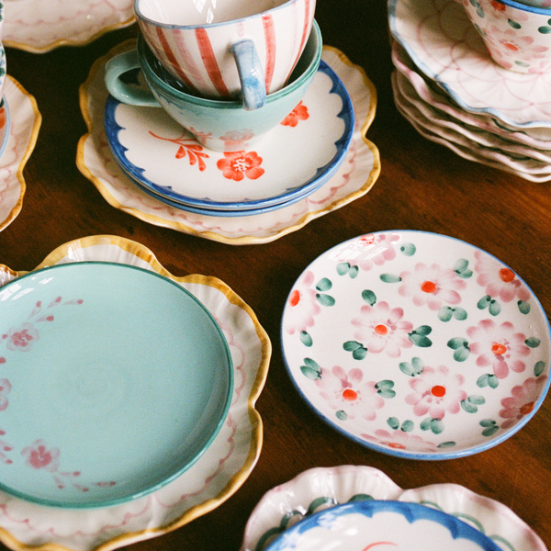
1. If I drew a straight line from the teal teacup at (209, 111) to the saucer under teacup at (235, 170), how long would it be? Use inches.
~2.3in
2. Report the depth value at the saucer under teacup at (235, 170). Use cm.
~56.3cm
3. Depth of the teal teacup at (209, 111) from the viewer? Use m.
~0.514m
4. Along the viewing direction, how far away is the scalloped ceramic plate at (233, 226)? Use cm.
~55.0cm
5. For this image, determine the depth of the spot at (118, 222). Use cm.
~56.8cm
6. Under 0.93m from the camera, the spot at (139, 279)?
yes
